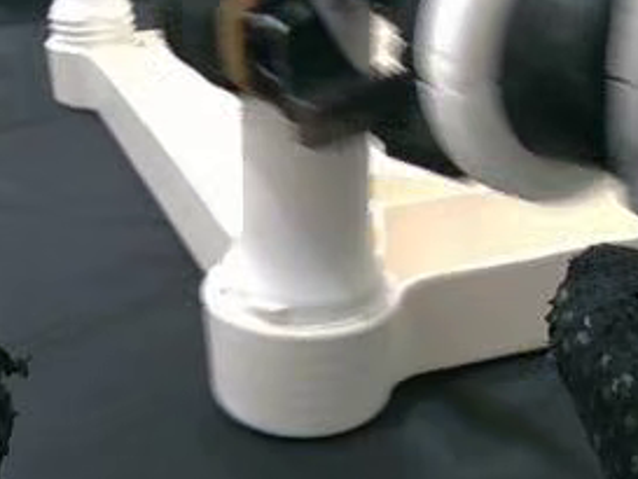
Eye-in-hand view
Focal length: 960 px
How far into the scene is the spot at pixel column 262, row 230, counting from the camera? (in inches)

8.9

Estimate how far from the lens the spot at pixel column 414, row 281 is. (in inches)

9.7

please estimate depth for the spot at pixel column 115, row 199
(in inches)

14.9

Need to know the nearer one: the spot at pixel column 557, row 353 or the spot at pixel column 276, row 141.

spot at pixel column 557, row 353

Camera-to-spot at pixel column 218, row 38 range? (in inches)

8.0

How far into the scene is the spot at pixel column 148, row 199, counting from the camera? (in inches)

15.0

